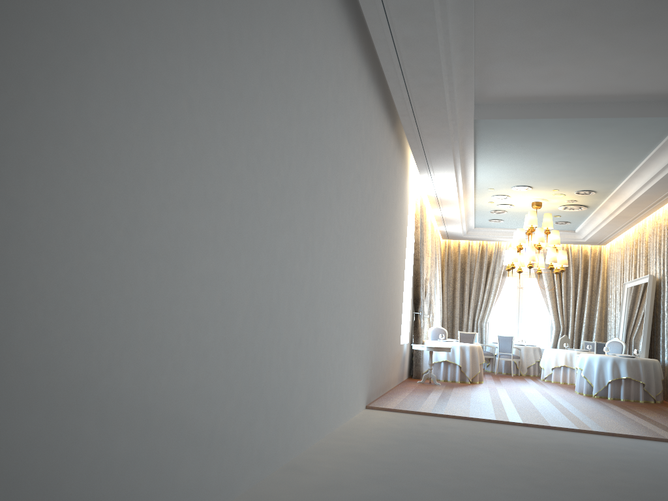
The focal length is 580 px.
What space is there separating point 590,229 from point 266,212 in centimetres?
1439

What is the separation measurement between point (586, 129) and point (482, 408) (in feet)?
14.9

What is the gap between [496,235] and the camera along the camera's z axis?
17894 millimetres

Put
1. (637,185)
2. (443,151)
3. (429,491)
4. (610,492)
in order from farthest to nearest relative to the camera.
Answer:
(637,185) > (443,151) > (610,492) > (429,491)

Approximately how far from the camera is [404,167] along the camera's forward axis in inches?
418

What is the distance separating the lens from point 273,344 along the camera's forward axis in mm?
4138

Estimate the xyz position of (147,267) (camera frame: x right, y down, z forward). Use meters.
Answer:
(-0.81, 0.08, 2.52)

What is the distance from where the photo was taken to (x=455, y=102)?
7.84m

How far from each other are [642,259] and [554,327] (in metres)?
4.28

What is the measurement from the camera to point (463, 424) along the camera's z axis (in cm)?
714

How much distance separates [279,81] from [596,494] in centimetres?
381

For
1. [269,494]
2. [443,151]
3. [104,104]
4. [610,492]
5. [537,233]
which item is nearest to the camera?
[104,104]

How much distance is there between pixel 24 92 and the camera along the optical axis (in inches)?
71.0

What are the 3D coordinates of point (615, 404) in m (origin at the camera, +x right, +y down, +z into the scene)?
(5.07, 2.78, 10.41)

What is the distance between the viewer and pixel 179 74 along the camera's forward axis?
2709mm

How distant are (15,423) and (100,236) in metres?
0.71

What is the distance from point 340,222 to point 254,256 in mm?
2327

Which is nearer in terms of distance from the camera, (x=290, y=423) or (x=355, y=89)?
(x=290, y=423)

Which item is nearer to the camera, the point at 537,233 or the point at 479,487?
the point at 479,487

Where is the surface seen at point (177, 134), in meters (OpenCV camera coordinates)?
(-0.73, -0.54, 2.72)

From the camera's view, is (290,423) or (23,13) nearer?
(23,13)

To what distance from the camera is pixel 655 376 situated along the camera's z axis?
11474 millimetres

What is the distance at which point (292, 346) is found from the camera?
4.57m
